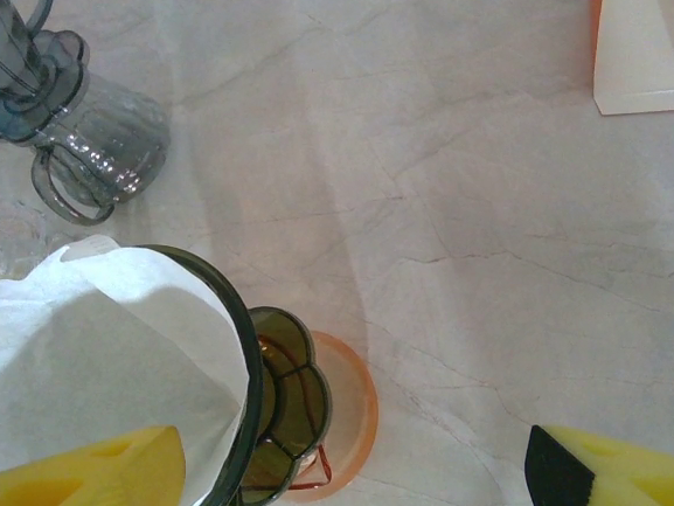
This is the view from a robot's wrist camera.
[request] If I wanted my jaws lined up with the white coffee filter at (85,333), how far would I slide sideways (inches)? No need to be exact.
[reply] Roughly 4 inches left for the white coffee filter at (85,333).
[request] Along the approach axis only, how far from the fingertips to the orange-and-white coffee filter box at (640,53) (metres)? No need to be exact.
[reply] 0.24 metres ahead.
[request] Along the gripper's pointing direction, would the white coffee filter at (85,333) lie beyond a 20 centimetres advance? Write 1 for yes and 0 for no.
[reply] 0
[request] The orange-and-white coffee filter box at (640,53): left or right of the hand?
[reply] Hmm, right.
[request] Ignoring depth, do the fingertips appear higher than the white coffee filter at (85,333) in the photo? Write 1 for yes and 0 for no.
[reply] 0.
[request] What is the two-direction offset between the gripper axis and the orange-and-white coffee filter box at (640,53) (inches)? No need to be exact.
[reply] To center the orange-and-white coffee filter box at (640,53) on the tool axis, the gripper moves 7 inches right and 3 inches up.
